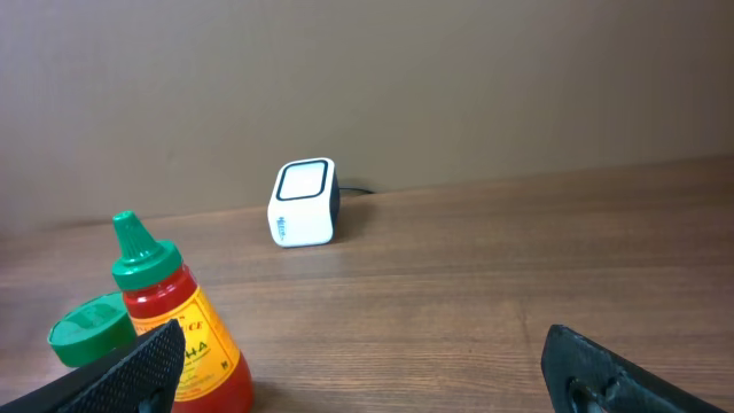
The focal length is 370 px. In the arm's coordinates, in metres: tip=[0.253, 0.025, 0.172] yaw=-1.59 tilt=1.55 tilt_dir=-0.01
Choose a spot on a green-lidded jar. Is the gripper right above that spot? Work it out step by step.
Green-lidded jar: at (93, 330)
Where the gripper would land: below the picture
Offset right in the picture: about -0.238 m
Offset up in the picture: about 0.149 m
Picture right, in the arm's axes = (cos(yaw), sin(yaw)) = (cos(-1.59), sin(-1.59)) = (-0.019, -1.000)
Picture up, in the arm's axes = (-sin(yaw), cos(yaw)) = (1.000, -0.019)
Move = offset right * picture right + offset up * picture up = -0.238 * (-0.019, -1.000) + 0.149 * (1.000, -0.019) = (0.154, 0.235) m
Target = tip + move = (0.253, 0.025) + (0.154, 0.235) = (0.407, 0.260) m
Length of the move = sqrt(0.154^2 + 0.235^2) = 0.281 m
Lined up (within 0.02 m)? 0.281 >= 0.02, so no
